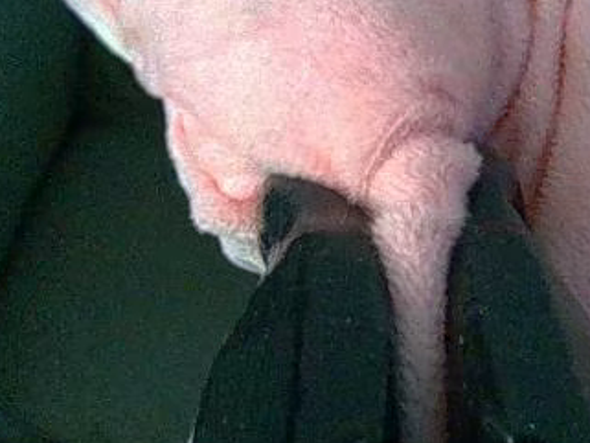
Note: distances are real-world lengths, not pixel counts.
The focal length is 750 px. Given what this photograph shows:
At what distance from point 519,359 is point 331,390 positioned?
0.053 ft

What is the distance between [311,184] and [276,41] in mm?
20

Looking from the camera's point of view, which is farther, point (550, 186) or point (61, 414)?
point (61, 414)

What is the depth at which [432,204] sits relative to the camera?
75 mm

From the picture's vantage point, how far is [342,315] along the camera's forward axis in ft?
0.223

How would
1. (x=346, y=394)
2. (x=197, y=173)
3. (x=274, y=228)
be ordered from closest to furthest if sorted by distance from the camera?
(x=346, y=394)
(x=274, y=228)
(x=197, y=173)

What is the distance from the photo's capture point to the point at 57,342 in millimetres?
448

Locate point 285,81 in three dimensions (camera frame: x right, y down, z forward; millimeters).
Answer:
(-1, -17, 88)

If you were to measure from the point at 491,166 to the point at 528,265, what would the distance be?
1.7 centimetres

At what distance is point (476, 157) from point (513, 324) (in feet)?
0.076

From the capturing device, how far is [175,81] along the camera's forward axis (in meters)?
0.108

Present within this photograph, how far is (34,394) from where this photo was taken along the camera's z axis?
0.426 meters

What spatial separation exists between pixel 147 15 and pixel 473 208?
2.67 inches

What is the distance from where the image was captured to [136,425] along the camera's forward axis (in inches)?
16.47

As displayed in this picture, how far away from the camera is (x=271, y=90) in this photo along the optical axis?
0.294 feet

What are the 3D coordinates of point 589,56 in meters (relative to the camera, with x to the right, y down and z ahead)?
(0.044, -0.025, 0.107)

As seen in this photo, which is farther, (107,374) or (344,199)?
(107,374)

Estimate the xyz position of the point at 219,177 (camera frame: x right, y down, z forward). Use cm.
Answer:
(-1.0, -0.6, 10.4)

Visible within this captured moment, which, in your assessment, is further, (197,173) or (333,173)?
(197,173)

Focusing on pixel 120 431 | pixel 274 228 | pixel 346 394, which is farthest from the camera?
pixel 120 431

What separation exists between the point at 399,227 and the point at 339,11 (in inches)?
1.16

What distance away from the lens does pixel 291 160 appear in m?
0.087

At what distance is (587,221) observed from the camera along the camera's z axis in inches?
3.86
